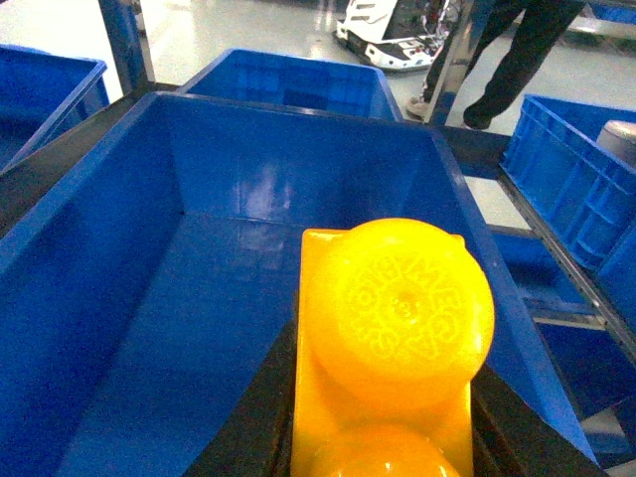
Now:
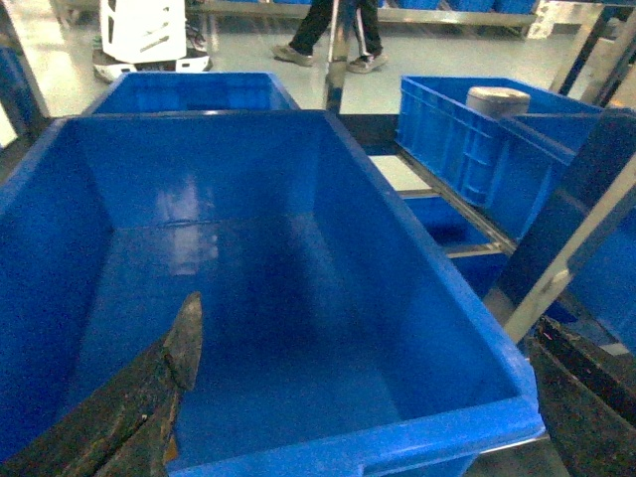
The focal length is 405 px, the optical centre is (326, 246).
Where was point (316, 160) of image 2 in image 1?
[409, 182]
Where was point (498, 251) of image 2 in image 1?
[601, 328]
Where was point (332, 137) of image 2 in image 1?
[434, 164]
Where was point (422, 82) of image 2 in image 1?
[549, 106]
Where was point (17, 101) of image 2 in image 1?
[128, 60]
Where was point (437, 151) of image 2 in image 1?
[550, 190]
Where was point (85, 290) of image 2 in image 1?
[138, 279]
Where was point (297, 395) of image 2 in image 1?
hidden
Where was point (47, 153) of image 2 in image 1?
[127, 132]
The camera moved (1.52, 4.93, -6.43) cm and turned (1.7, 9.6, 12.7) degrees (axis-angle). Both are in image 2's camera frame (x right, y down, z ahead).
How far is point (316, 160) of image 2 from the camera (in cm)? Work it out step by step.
Same point in image 1: (409, 182)
Lens distortion: small
Corrected for the turn = (409, 182) rotated by (-1.7, -9.6, -12.7) degrees = (326, 186)
Disparity in y = 186 - 160 = 26 px
Pixels from centre = 186 - 246 = -60 px
Depth = (focal length × move down - pixels from centre × move ahead) / disparity = (405 × 4.93 - (-60) × (-6.43)) / 26 = (1996.65 - 385.8) / 26 = 1610.85 / 26 = 62.0 cm
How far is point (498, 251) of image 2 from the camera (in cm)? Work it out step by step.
Same point in image 1: (601, 328)
Lens distortion: small
Corrected for the turn = (601, 328) rotated by (-1.7, -9.6, -12.7) degrees = (524, 282)
Disparity in y = 282 - 251 = 31 px
Pixels from centre = 282 - 246 = 36 px
Depth = (focal length × move down - pixels from centre × move ahead) / disparity = (405 × 4.93 - 36 × (-6.43)) / 31 = (1996.65 - (-231.48)) / 31 = 2228.13 / 31 = 71.9 cm
